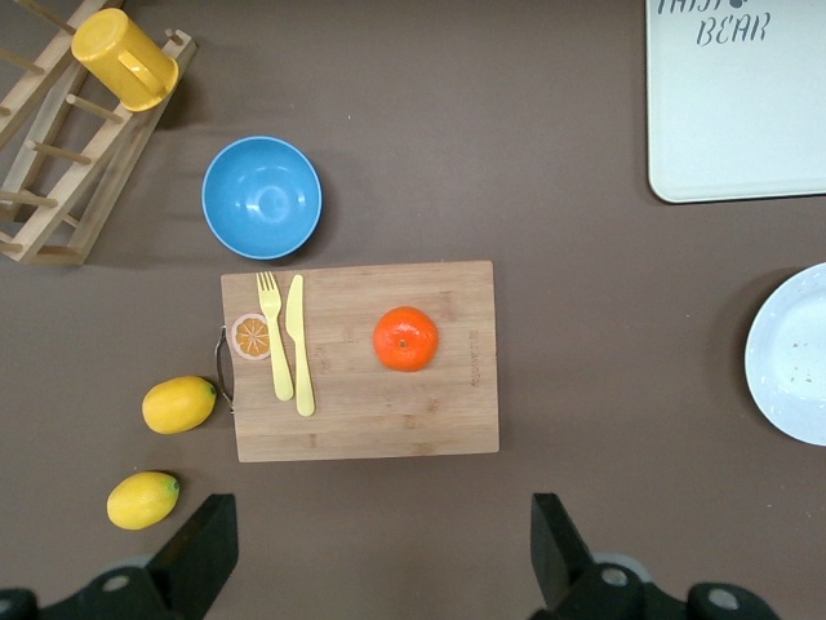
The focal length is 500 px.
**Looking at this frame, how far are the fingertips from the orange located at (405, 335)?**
15 in.

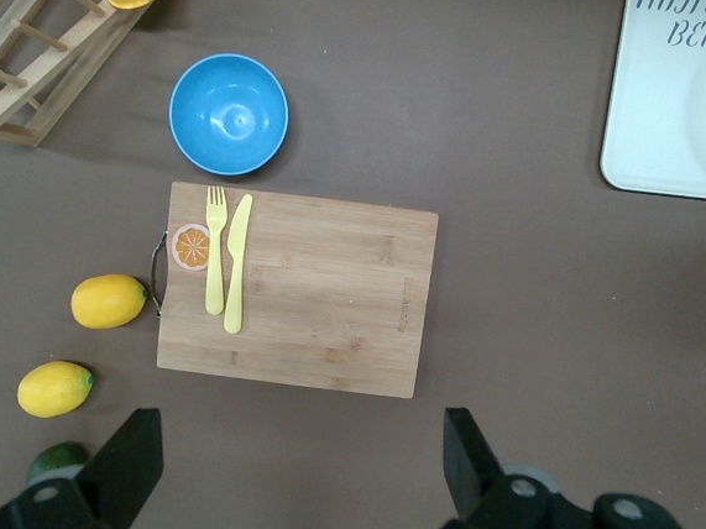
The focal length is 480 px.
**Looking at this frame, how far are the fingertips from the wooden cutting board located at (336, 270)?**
17 in.

